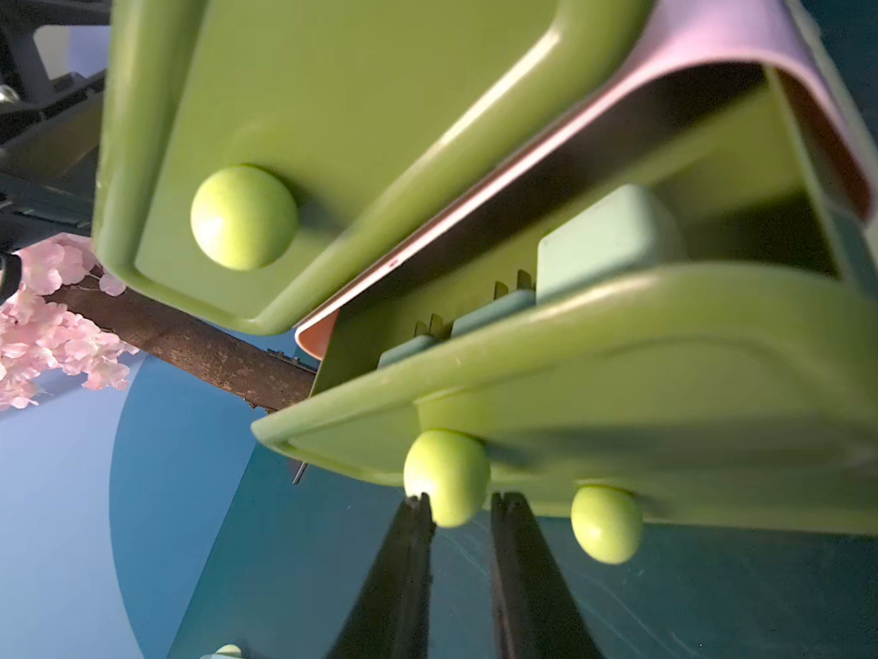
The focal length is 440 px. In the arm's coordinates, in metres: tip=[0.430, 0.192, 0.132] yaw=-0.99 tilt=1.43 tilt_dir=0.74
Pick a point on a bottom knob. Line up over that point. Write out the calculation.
Bottom knob: pixel (606, 523)
Where the gripper would land: (734, 654)
Gap right in the picture ≈ -0.003 m
Gap up in the picture ≈ 0.023 m
Picture right, in the arm's axes = (cos(yaw), sin(yaw)) = (cos(-0.99), sin(-0.99)) = (0.549, -0.836)
Picture up, in the arm's axes = (-sin(yaw), cos(yaw)) = (0.836, 0.549)
Move = gap right * picture right + gap up * picture up = -0.003 * (0.549, -0.836) + 0.023 * (0.836, 0.549) = (0.018, 0.015) m
Goal = tip + move = (0.430, 0.192) + (0.018, 0.015) = (0.448, 0.207) m
Distance to move = sqrt(0.018^2 + 0.015^2) = 0.023 m
Already lined up (within 0.02 m)? 0.023 >= 0.02, so no
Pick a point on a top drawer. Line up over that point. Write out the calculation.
Top drawer: pixel (360, 106)
Where the gripper would land: (734, 654)
Gap right in the picture ≈ 0.041 m, ignoring height (the point only appears left of the landing spot because of the viewpoint)
Gap up in the picture ≈ 0.041 m
Picture right, in the arm's axes = (cos(yaw), sin(yaw)) = (cos(-0.99), sin(-0.99)) = (0.549, -0.836)
Picture up, in the arm's axes = (-sin(yaw), cos(yaw)) = (0.836, 0.549)
Move = gap right * picture right + gap up * picture up = 0.041 * (0.549, -0.836) + 0.041 * (0.836, 0.549) = (0.057, -0.012) m
Goal = tip + move = (0.430, 0.192) + (0.057, -0.012) = (0.487, 0.180) m
Distance to move = sqrt(0.057^2 + (-0.012)^2) = 0.058 m
Already lined up (within 0.02 m)? 0.058 >= 0.02, so no
